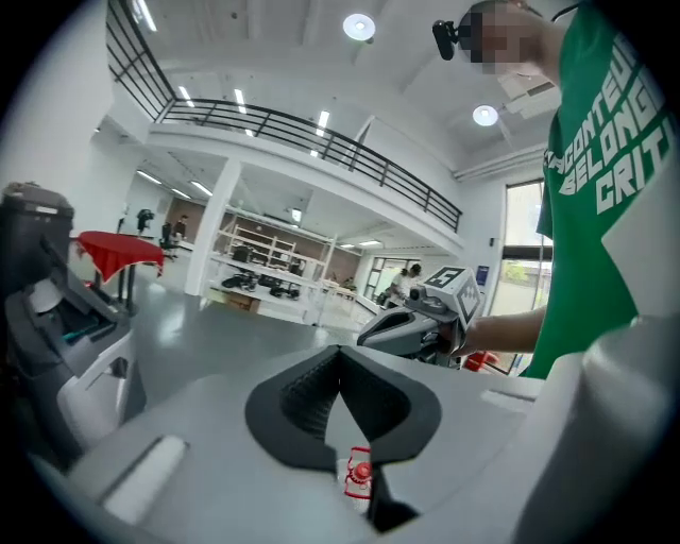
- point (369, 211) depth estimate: 2.98 m
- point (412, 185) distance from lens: 3.24 m
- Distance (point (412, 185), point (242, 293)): 4.07 m
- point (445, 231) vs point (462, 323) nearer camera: point (462, 323)
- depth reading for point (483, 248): 3.06 m
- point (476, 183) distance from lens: 3.40 m
